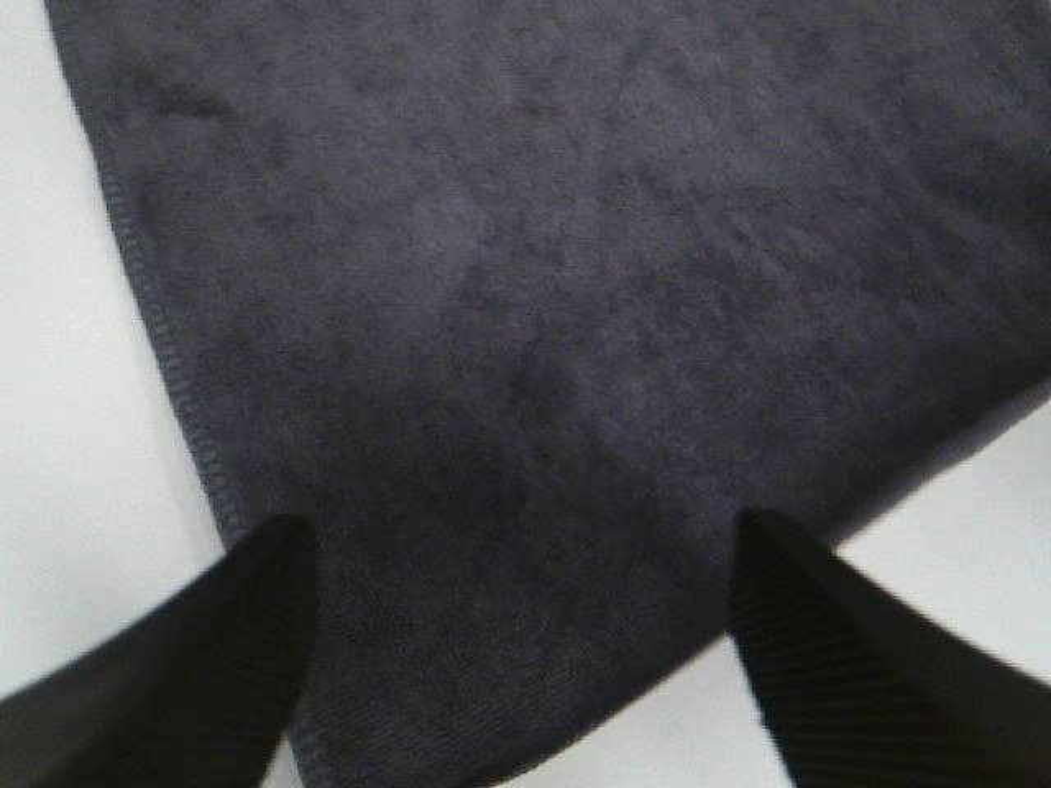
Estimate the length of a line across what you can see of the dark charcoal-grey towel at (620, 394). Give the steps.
Physical span ≈ 23.3 cm
Edge pixels: (171, 394), (1025, 394)
Apparent span = 1025 − 171 = 854 px
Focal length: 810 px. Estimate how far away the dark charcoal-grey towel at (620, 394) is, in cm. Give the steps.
Distance from the camera = focal length × physical span / apparent span = 810 × 23.3 / 854 = 22.1 cm
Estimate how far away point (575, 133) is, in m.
0.25
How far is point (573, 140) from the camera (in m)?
0.25
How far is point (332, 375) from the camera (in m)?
0.21
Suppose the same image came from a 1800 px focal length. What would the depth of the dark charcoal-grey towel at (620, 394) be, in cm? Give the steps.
Distance from the camera = focal length × physical span / apparent span = 1800 × 23.3 / 854 = 49.1 cm
